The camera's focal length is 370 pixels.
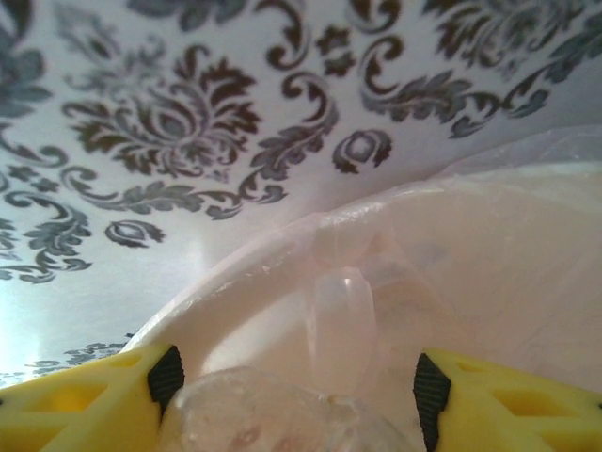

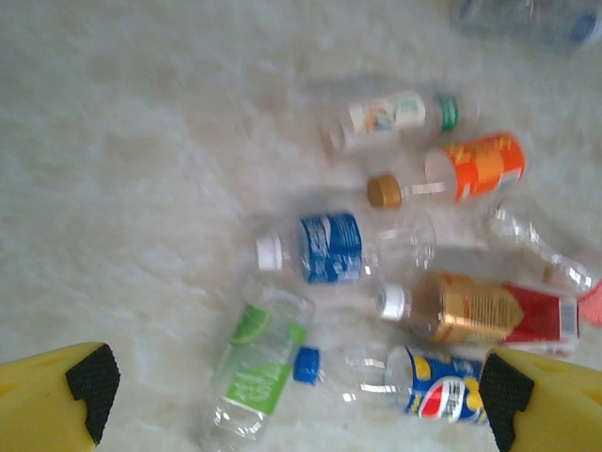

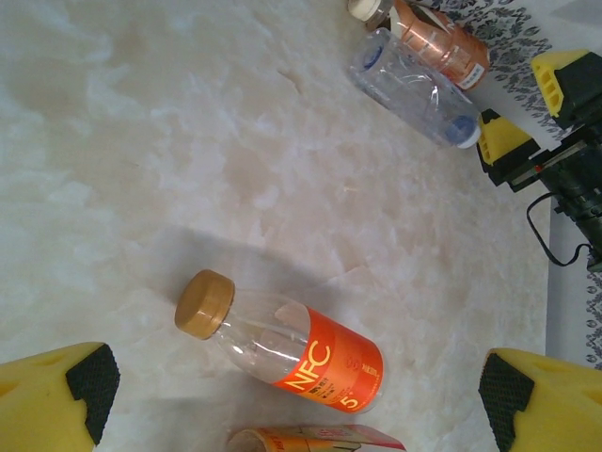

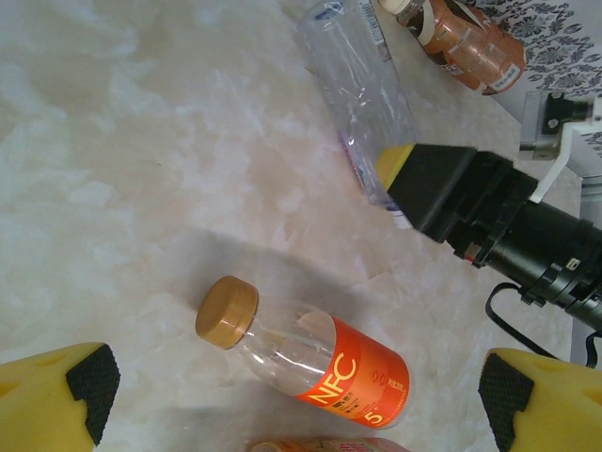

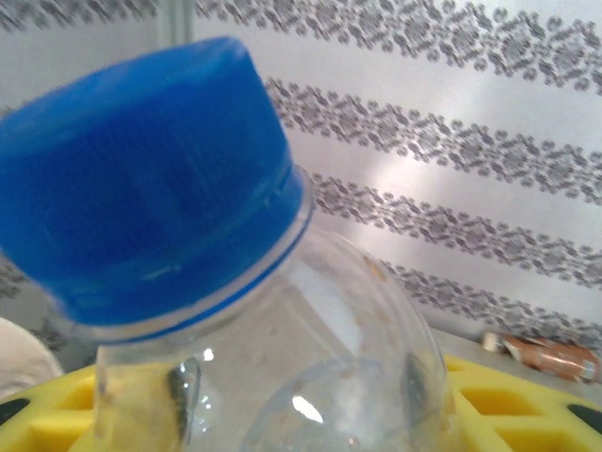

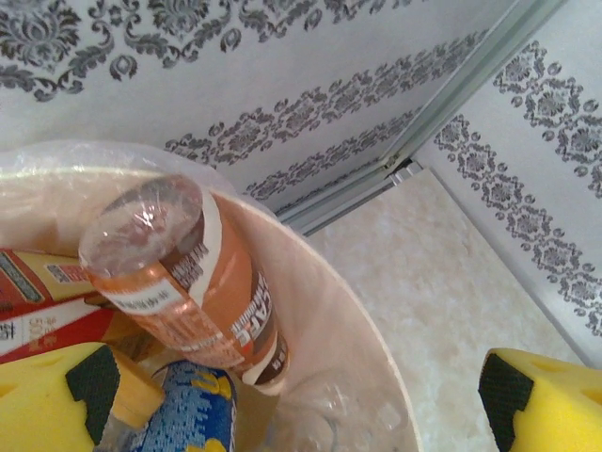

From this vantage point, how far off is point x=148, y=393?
17.0 cm.
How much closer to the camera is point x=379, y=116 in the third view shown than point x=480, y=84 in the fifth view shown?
9.8 cm.
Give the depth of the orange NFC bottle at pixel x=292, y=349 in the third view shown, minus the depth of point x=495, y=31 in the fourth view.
-11.3 cm.
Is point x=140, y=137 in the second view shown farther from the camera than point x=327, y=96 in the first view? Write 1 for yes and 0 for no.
1
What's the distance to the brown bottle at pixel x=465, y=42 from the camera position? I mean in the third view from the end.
34.5 cm.
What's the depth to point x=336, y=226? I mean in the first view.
9.5 cm.
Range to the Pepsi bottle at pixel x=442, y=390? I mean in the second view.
30.7 cm.
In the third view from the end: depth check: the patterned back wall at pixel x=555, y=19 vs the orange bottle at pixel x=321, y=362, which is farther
The patterned back wall.
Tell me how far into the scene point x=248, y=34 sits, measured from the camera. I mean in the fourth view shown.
26.1 cm.
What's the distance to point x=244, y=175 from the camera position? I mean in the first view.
8.0 cm.
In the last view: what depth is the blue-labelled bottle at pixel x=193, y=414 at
19.2 cm.
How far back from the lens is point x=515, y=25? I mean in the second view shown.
44.3 cm.
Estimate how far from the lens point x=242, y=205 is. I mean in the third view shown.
27.8 cm.
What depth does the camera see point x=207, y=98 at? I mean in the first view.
6.0 cm.
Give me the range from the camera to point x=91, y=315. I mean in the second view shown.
33.0 cm.
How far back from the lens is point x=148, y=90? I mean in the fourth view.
22.0 cm.
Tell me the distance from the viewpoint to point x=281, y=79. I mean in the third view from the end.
27.7 cm.
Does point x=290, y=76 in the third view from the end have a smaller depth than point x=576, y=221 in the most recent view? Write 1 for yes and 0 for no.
1
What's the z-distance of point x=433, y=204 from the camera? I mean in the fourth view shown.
22.7 cm.
